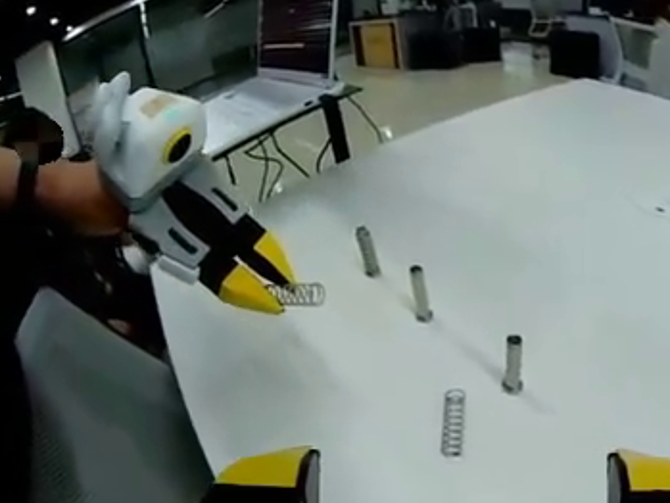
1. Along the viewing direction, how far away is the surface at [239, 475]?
Around 8.8cm.
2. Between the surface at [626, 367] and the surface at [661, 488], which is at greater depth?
My answer is the surface at [626, 367].
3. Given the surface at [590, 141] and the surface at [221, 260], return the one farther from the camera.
The surface at [590, 141], by depth.
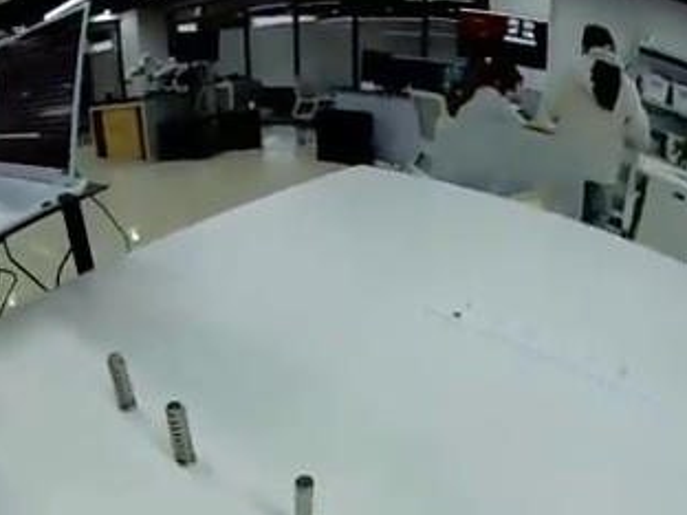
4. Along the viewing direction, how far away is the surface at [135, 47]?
Around 528.0cm.
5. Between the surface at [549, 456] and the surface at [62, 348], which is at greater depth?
My answer is the surface at [62, 348].
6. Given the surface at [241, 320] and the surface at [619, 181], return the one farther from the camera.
The surface at [619, 181], by depth.
